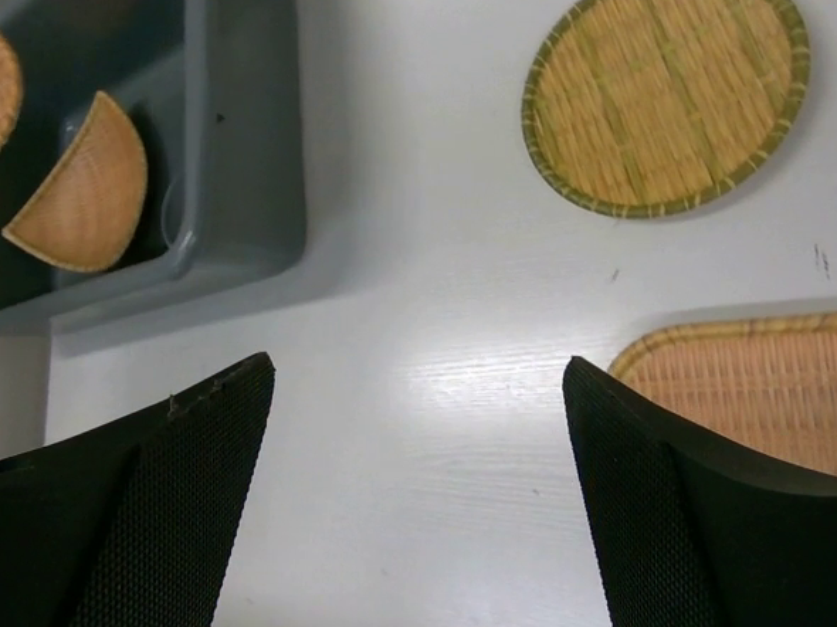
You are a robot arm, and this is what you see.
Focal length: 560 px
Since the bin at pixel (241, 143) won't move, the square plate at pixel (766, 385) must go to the left in the image to meet it.
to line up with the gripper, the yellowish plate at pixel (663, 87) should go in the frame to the left.
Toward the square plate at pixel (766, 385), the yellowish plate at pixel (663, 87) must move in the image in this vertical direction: down.
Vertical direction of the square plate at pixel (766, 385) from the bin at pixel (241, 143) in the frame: down
